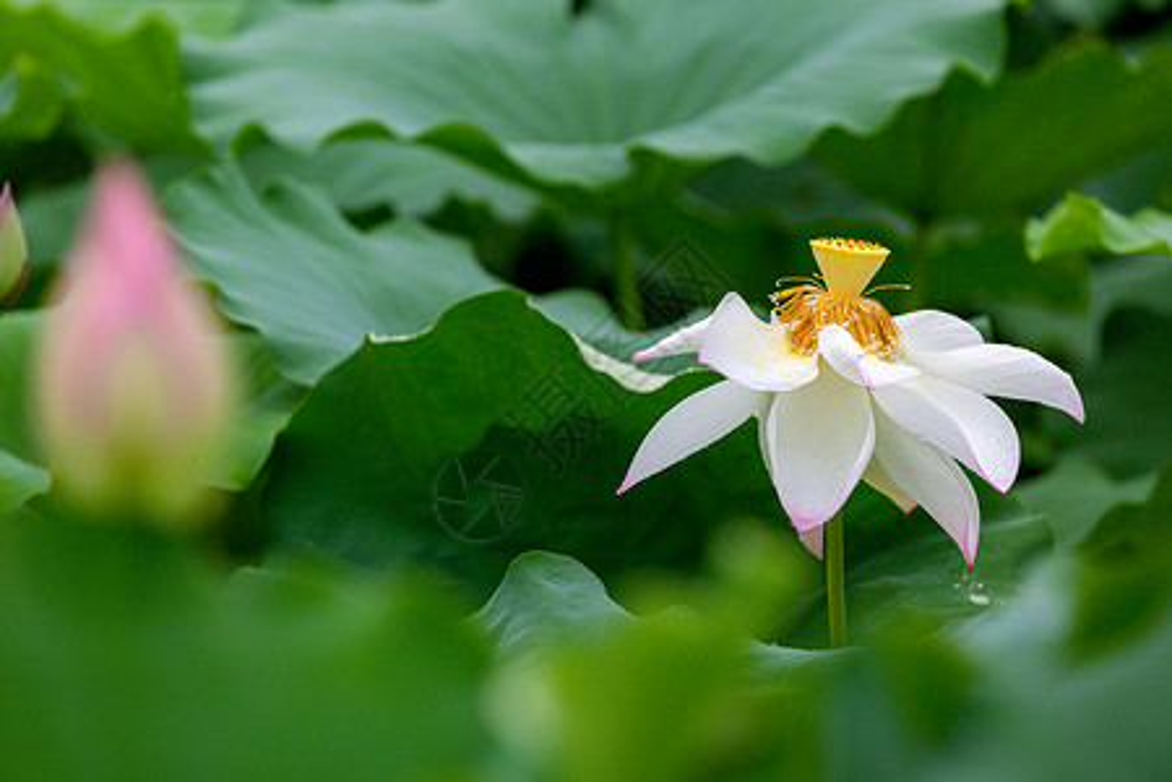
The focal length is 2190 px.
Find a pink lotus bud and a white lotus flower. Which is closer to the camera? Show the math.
Pink lotus bud: pixel (131, 366), depth ≈ 61.5 cm
White lotus flower: pixel (855, 397), depth ≈ 88.5 cm
Depths: 61.5 < 88.5
Closer: pink lotus bud
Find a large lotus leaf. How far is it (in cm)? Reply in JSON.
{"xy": [532, 465], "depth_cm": 111.8}
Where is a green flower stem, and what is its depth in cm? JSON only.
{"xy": [834, 582], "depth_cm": 92.0}
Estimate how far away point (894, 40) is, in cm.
157.4
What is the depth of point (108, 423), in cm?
61.8
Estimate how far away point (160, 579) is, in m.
0.62
